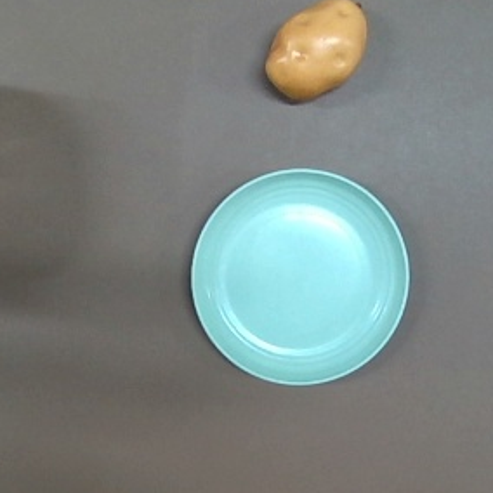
<question>If both were moved onto an empty tray, which would take up more of its surface, the pale green plate @ x=302, y=256 or the potato @ x=316, y=47?</question>
<answer>the pale green plate</answer>
<question>If each were laid down on its own shelf, which would need the shorter shelf, the potato @ x=316, y=47 or the pale green plate @ x=302, y=256?</question>
<answer>the potato</answer>
